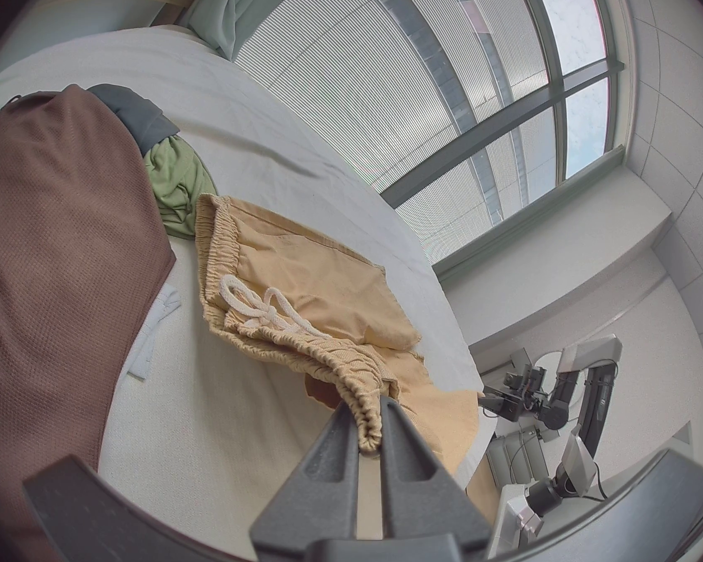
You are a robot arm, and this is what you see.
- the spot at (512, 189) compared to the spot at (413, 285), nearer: the spot at (413, 285)
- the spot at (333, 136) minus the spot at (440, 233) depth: -74 cm
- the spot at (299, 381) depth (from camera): 23 cm
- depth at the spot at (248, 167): 36 cm
